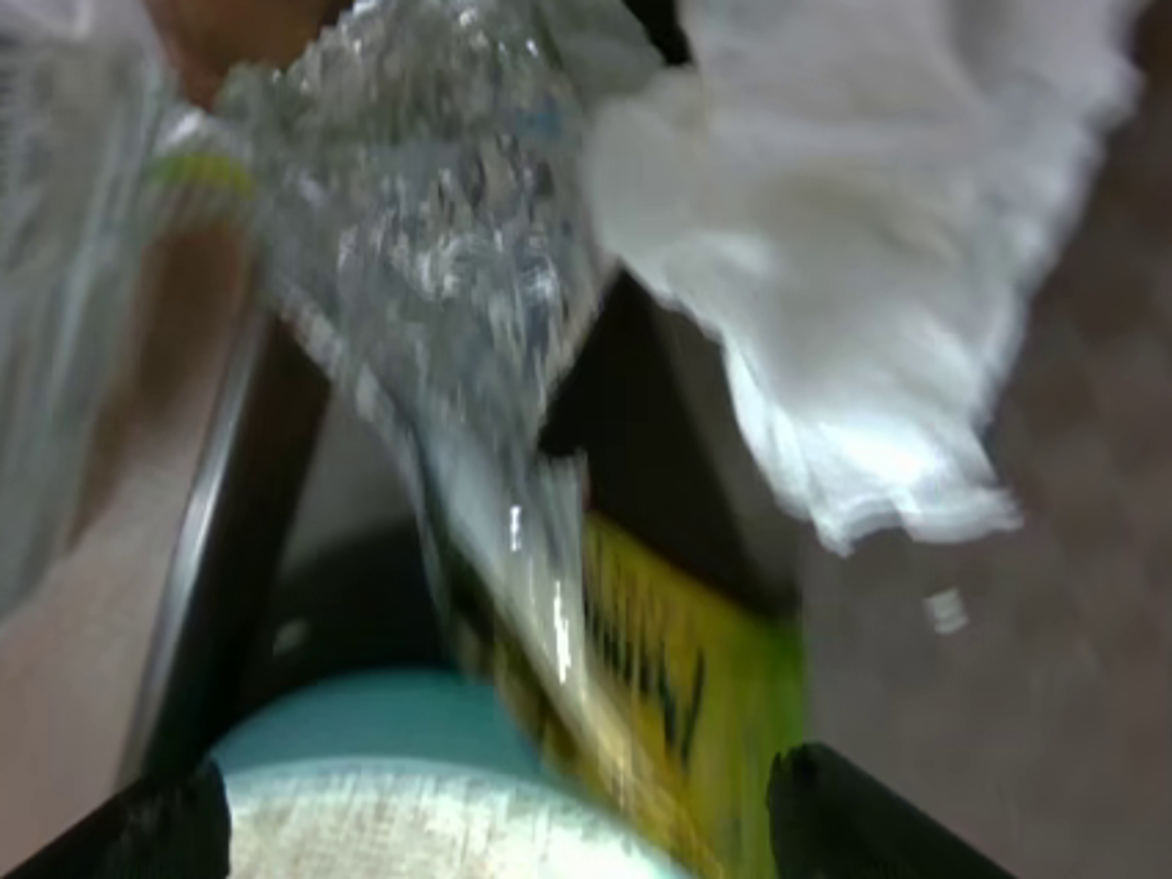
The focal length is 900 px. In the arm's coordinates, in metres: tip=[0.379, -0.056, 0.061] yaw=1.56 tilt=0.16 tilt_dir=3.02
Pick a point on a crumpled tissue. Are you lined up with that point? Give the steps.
Crumpled tissue: pixel (856, 205)
Where the gripper would land: (489, 557)
Gap right in the image ~ 0.051 m
Gap up in the image ~ 0.061 m
Image right, in the arm's axes = (cos(yaw), sin(yaw)) = (cos(1.56), sin(1.56)) = (0.011, 1.000)
Image up, in the arm's axes = (-sin(yaw), cos(yaw)) = (-1.000, 0.011)
Move = gap right * image right + gap up * image up = 0.051 * (0.011, 1.000) + 0.061 * (-1.000, 0.011) = (-0.060, 0.052) m
Goal = tip + move = (0.379, -0.056) + (-0.060, 0.052) = (0.319, -0.004) m
Length of the move = sqrt((-0.060)**2 + 0.052**2) = 0.079 m
Lined up (within 0.02 m)? 0.079 >= 0.02, so no
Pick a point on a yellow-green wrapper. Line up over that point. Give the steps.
Yellow-green wrapper: pixel (646, 681)
Where the gripper would land: (489, 557)
Gap right in the image ~ 0.022 m
Gap up in the image ~ -0.005 m
Image right, in the arm's axes = (cos(yaw), sin(yaw)) = (cos(1.56), sin(1.56)) = (0.011, 1.000)
Image up, in the arm's axes = (-sin(yaw), cos(yaw)) = (-1.000, 0.011)
Move = gap right * image right + gap up * image up = 0.022 * (0.011, 1.000) + (-0.005) * (-1.000, 0.011) = (0.005, 0.022) m
Goal = tip + move = (0.379, -0.056) + (0.005, 0.022) = (0.384, -0.034) m
Length of the move = sqrt(0.005**2 + 0.022**2) = 0.023 m
Already lined up (within 0.02 m)? 0.023 >= 0.02, so no
